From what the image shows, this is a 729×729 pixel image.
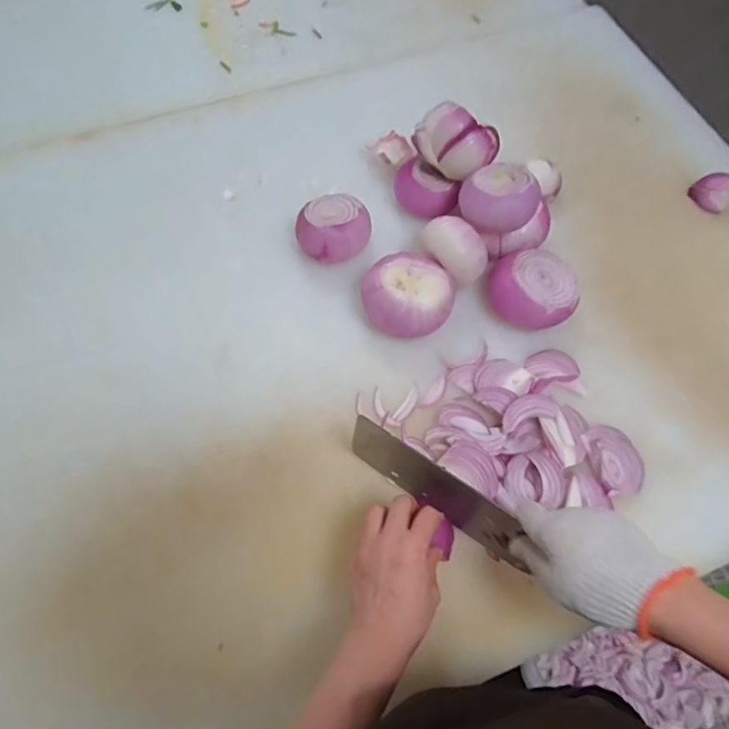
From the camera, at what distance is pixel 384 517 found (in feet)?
1.42

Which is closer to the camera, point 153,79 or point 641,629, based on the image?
point 641,629

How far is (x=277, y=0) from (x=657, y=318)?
2.494ft

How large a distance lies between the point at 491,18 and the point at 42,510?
911mm

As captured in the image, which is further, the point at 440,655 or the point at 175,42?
the point at 175,42

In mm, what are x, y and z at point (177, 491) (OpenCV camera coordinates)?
(-188, 128, 504)

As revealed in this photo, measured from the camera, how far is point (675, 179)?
2.363 ft

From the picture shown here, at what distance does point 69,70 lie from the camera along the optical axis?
769 mm

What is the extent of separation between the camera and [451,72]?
0.76 m

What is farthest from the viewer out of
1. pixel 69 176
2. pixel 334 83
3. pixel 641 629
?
pixel 334 83

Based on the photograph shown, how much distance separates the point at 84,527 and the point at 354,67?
69.9 centimetres

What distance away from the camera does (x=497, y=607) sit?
47.2 cm

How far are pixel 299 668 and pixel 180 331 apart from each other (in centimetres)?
37.5

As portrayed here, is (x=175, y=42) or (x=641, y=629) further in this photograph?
(x=175, y=42)

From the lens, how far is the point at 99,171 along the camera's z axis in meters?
0.66

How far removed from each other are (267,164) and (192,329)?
255mm

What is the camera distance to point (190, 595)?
0.46 metres

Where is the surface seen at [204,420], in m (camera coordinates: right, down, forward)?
(-0.172, 0.061, 0.542)

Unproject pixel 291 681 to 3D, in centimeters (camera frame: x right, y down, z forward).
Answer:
(-6.4, 27.7, 43.5)

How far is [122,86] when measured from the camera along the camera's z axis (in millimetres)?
764

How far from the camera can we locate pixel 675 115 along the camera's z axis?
29.84 inches

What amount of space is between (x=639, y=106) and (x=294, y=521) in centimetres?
74.0

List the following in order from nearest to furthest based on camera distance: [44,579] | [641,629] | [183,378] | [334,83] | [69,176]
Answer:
[641,629], [44,579], [183,378], [69,176], [334,83]
